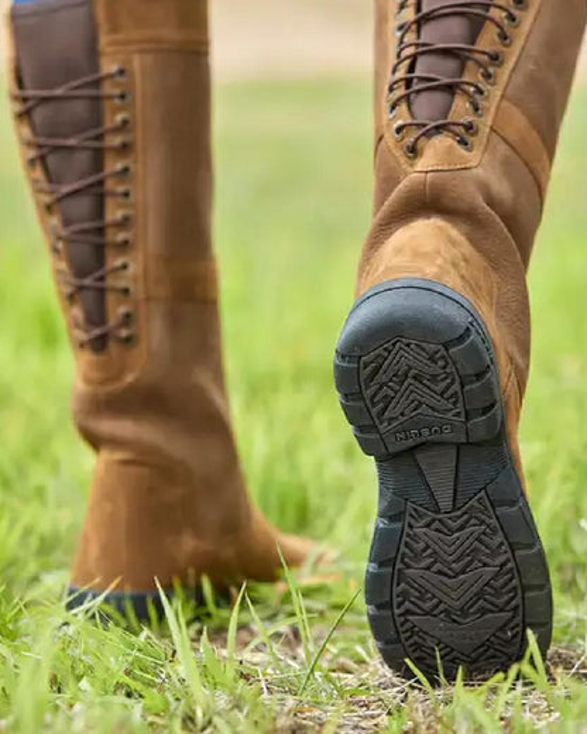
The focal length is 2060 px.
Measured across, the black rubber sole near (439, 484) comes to 9cm.
